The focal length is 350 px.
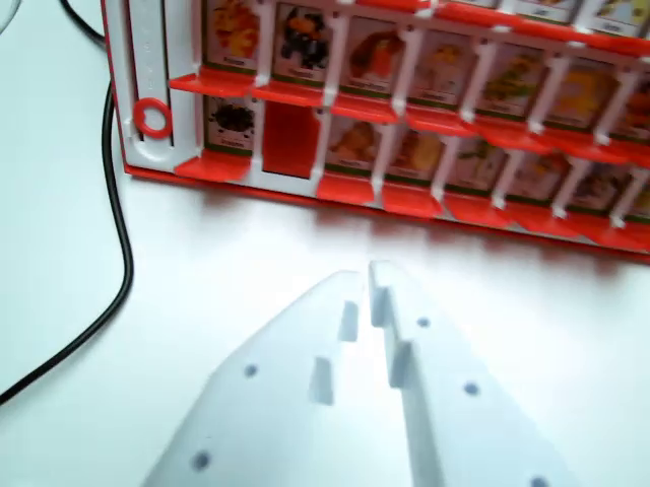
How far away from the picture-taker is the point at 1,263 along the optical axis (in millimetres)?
181

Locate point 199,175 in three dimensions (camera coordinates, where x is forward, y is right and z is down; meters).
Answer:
(0.152, -0.056, -0.025)

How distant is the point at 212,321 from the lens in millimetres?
180

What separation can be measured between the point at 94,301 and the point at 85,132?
9.8 cm

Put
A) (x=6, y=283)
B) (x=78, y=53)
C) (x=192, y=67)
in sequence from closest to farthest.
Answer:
(x=192, y=67) < (x=6, y=283) < (x=78, y=53)

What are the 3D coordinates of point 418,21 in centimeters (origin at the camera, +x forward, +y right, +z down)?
(14.2, 3.6, -8.5)

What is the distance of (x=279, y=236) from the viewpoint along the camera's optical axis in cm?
19.3

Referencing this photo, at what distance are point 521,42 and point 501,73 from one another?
0.013 metres

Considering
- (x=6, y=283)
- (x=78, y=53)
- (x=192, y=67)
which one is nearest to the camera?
(x=192, y=67)

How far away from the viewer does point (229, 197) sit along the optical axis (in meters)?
0.197

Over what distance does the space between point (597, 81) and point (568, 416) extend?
161 mm

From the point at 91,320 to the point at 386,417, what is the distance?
154 millimetres

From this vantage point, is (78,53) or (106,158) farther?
(78,53)

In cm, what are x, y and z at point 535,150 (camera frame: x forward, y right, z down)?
(15.4, 9.0, -3.6)

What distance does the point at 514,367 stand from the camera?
0.599 feet

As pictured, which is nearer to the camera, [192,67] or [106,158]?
[192,67]

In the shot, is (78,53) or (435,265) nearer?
(435,265)

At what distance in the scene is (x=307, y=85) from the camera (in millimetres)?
163

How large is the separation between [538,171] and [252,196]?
0.149m

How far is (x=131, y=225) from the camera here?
19.0cm

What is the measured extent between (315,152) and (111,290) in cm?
12.6

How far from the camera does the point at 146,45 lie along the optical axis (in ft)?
0.507

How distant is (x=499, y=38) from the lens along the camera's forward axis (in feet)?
0.469
